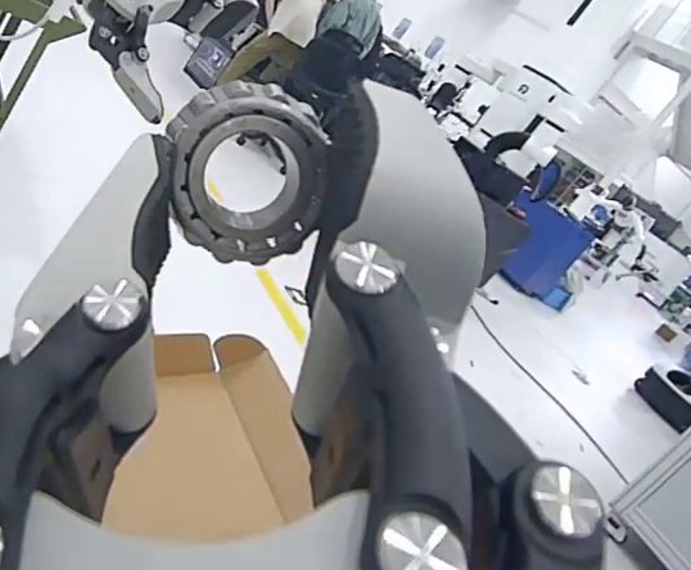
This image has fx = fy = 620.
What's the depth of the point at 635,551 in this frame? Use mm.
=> Roughly 2740 mm.
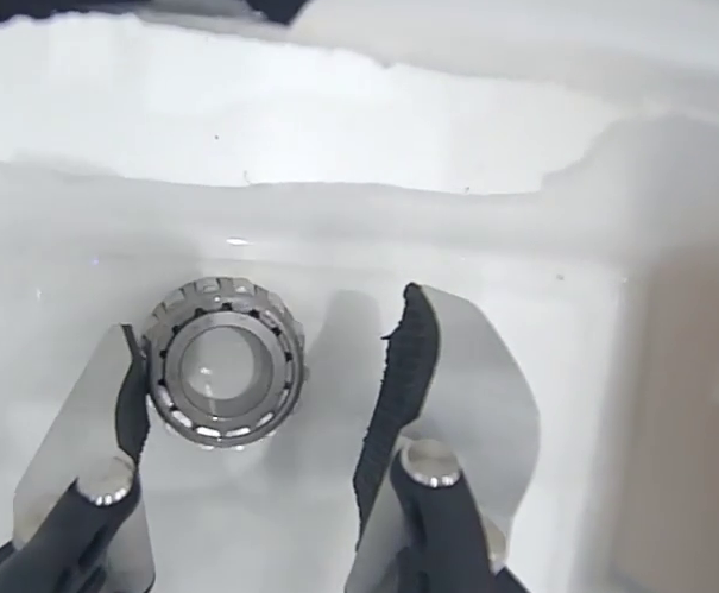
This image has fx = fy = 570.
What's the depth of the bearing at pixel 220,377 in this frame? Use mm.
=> Roughly 114 mm.
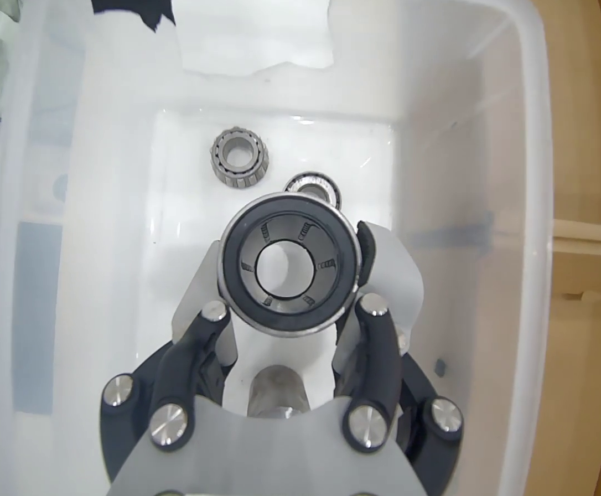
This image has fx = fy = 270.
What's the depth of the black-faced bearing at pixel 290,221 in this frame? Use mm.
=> Roughly 107 mm.
